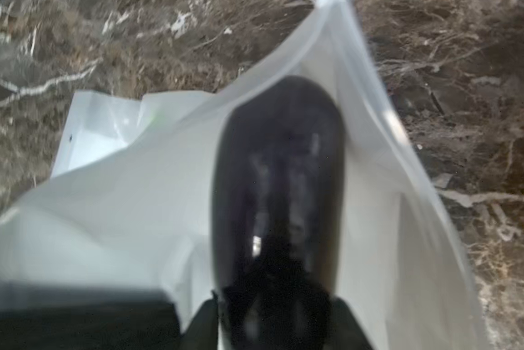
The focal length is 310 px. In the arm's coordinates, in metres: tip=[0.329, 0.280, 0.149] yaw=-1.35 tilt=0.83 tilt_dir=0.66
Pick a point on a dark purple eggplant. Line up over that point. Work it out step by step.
Dark purple eggplant: at (291, 255)
Where the gripper would land: (271, 312)
Gap right in the image ≈ 0.014 m
Gap up in the image ≈ 0.017 m
Image right, in the arm's axes = (cos(yaw), sin(yaw)) = (cos(-1.35), sin(-1.35)) = (0.219, -0.976)
Image up, in the arm's axes = (-sin(yaw), cos(yaw)) = (0.976, 0.219)
Move = gap right × image right + gap up × image up = 0.014 × (0.219, -0.976) + 0.017 × (0.976, 0.219) = (0.020, -0.010) m
Goal = tip + move = (0.329, 0.280) + (0.020, -0.010) = (0.349, 0.270) m
Length of the move = √(0.020² + (-0.010)²) = 0.022 m
Lined up before the move (within 0.02 m)? 0.022 ≥ 0.02, so no
